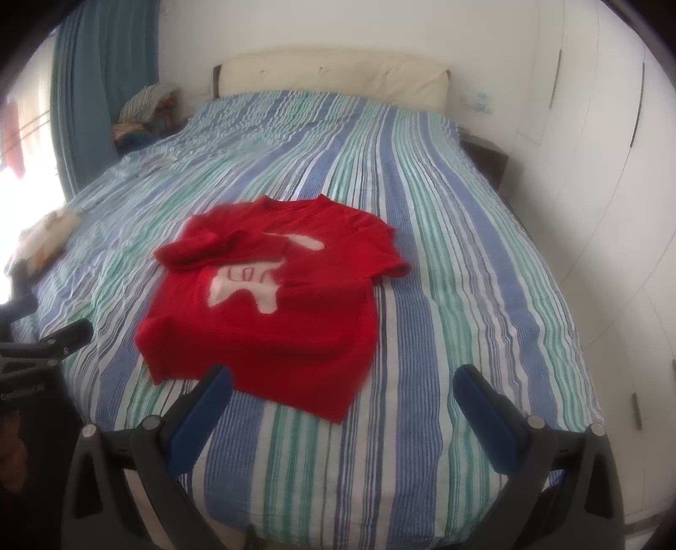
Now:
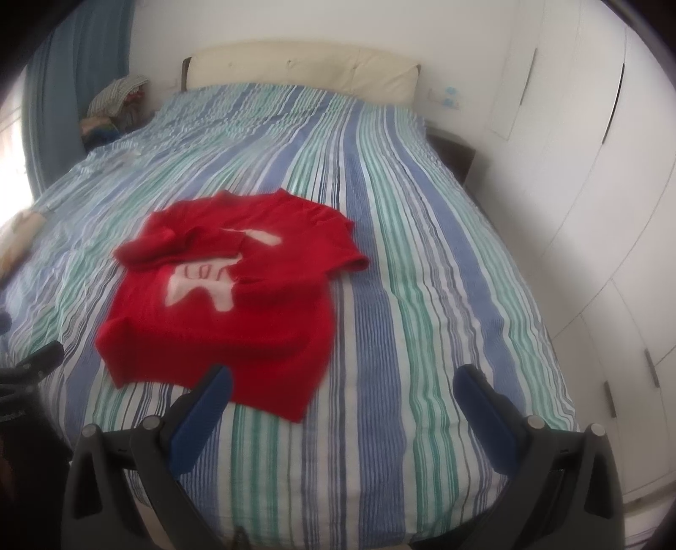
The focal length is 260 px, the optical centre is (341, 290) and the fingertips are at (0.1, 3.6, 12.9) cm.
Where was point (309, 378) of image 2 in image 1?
[352, 380]
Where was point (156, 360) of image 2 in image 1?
[197, 358]
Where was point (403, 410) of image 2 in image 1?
[441, 414]
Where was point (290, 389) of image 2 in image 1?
[331, 390]
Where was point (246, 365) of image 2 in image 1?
[289, 365]
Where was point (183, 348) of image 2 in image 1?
[225, 347]
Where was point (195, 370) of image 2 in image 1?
[237, 369]
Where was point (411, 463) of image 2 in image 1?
[446, 467]
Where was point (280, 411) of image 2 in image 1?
[321, 411]
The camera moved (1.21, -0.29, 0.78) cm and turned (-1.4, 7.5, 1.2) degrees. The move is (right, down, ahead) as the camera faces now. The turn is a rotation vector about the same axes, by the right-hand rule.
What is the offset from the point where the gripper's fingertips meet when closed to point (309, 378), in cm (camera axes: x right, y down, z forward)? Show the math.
Match in image 1: (352, 380)
Lens distortion: too large to triangulate
Depth by eye ≈ 27.8 cm
Right of the camera ≈ -3.5 cm
Down from the camera ≈ 9.9 cm
From the fingertips = (right, down, depth) - fingertips = (-3.5, 9.9, 27.8) - (0.1, 3.6, 12.9) = (-3.6, 6.3, 14.9) cm
Between the fingers? no
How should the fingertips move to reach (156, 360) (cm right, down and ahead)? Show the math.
Match in image 1: (197, 358)
Lens distortion: too large to triangulate
Depth by eye ≈ 25.0 cm
Right of the camera ≈ -22.6 cm
Down from the camera ≈ 8.6 cm
From the fingertips = (right, down, depth) - fingertips = (-22.6, 8.6, 25.0) - (0.1, 3.6, 12.9) = (-22.7, 5.0, 12.1) cm
Between the fingers? no
